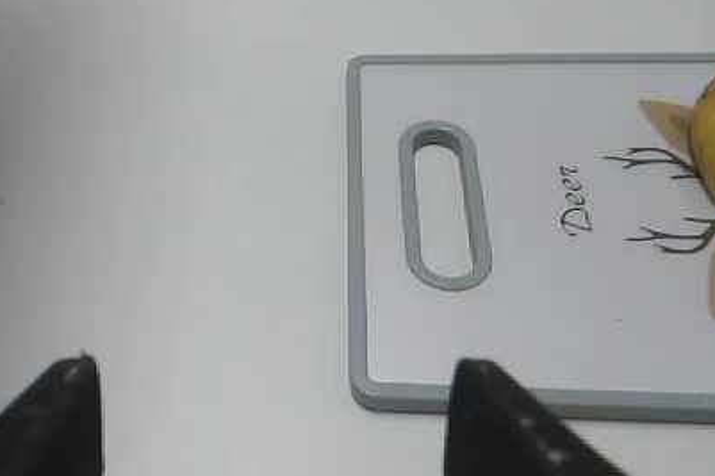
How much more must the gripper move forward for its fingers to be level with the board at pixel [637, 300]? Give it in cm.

Close to 25.9 cm.

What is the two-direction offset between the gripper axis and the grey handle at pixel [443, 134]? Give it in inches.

In gripper coordinates, pointing the fingers straight at the grey handle at pixel [443, 134] calls for a shift of 3.9 in to the right and 2.6 in down.

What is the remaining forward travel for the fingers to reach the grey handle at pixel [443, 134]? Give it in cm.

35.9 cm.

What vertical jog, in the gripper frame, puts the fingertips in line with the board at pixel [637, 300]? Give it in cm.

The TCP, moving up or down in the gripper's own frame to center on the board at pixel [637, 300], needs to go 11.5 cm down.

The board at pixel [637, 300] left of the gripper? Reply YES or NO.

NO

